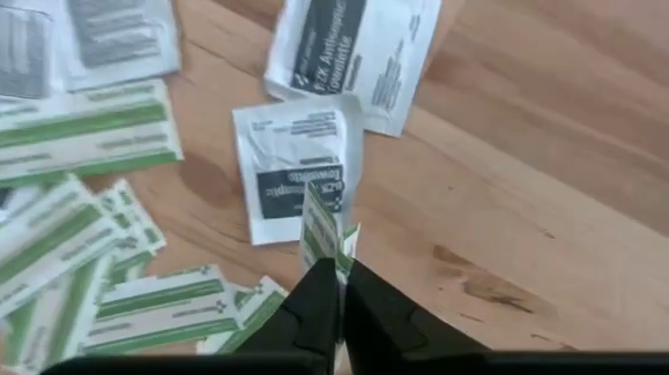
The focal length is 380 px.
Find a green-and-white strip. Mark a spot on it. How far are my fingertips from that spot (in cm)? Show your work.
Where the fingertips would meet: at (342, 273), depth: about 10.9 cm
Green-and-white strip: at (97, 132), depth: about 15.7 cm
Forward = object depth - fingertip depth = 15.7 - 10.9 = 4.8 cm
Right of the fingertips: about -9.9 cm
Down from the fingertips: about -5.1 cm
Straight-line distance = sqrt(forward^2 + right^2 + down^2) = sqrt(4.8^2 + (-9.9)^2 + (-5.1)^2) = 12.1 cm
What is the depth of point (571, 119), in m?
0.138
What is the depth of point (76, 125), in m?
0.157
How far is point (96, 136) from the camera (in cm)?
15.8
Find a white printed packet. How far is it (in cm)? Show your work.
Pixel: (351, 45)
Edge pixels: (276, 28), (420, 70)
Size in the image = sqrt((420 - 276)^2 + (70 - 28)^2) = 150 px
True size: about 5.6 cm
Depth = focal length * true size / size in the image = 380 * 5.6 / 150 = 14.2 cm
